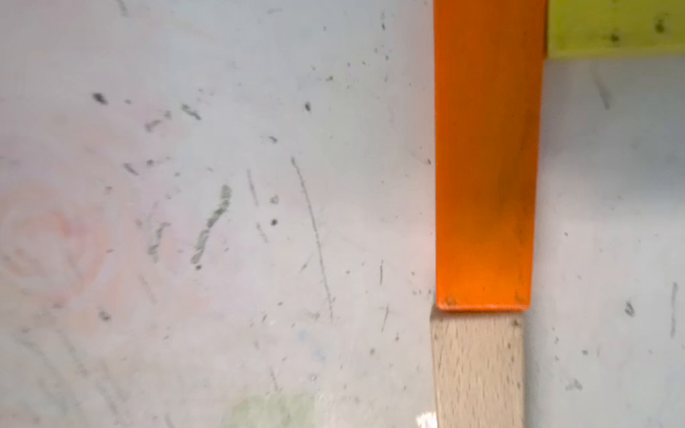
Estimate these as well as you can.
For the spot at pixel <514, 124> and the spot at pixel <66, 387>, which is farther from the camera?
The spot at pixel <66, 387> is deeper.
Between the spot at pixel <609, 116> and the spot at pixel <399, 358>, which is further from where the shot was taken?
It would be the spot at pixel <399, 358>.
Along the viewing direction, how far away is the spot at pixel <172, 76>?
I'd estimate 15.3 cm.
I want to know how far the spot at pixel <552, 313> is from the camera.
It's about 13.5 cm away.
What distance is the spot at pixel <641, 359> from the camera at?
I'd estimate 13.0 cm.
Based on this photo, what's the distance between the spot at pixel <399, 358> and the spot at pixel <172, 76>?
~10.7 cm
